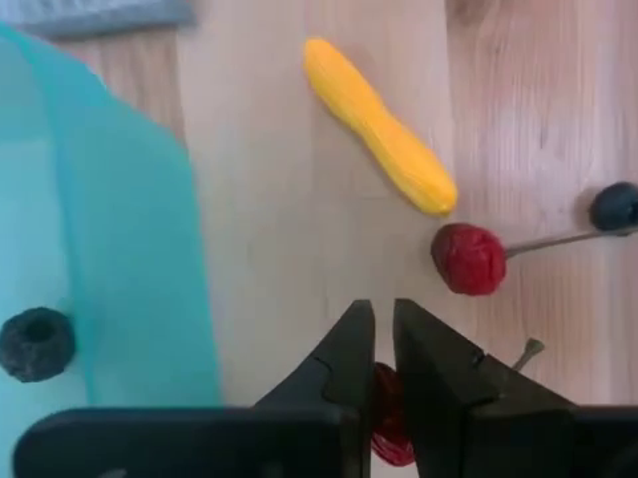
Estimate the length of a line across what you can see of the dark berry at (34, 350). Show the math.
Actual size ≈ 2.3 cm
Opposite edges: (34, 308), (34, 381)
Size in pixels = 381 - 308 = 73 px
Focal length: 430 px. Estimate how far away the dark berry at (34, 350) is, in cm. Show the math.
Distance = focal length × actual size / size in pixels = 430 × 2.3 / 73 = 13.5 cm
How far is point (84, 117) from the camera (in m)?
0.088
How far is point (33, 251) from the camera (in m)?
0.154
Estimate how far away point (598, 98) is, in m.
0.127
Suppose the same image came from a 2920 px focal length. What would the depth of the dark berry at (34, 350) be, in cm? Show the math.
Distance = focal length × actual size / size in pixels = 2920 × 2.3 / 73 = 92.0 cm
